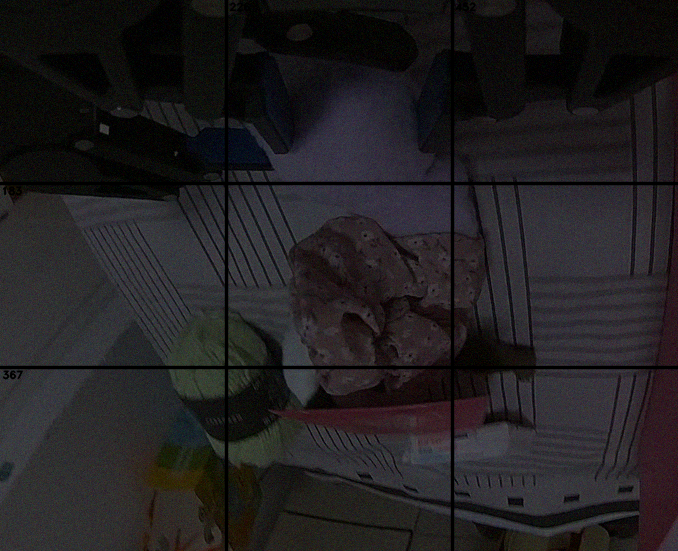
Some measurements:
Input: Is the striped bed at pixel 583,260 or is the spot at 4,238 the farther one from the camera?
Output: spot at 4,238
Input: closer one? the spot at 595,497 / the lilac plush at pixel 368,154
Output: lilac plush at pixel 368,154
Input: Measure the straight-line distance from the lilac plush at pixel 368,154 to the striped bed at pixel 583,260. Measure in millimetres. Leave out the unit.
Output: 128
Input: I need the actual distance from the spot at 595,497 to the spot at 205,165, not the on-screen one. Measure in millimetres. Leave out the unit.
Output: 423
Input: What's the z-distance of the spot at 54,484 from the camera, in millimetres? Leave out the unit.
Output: 555
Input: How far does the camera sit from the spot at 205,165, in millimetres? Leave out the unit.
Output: 188
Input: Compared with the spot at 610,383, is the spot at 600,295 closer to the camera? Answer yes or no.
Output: yes
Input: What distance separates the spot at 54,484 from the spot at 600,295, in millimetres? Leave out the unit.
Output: 719
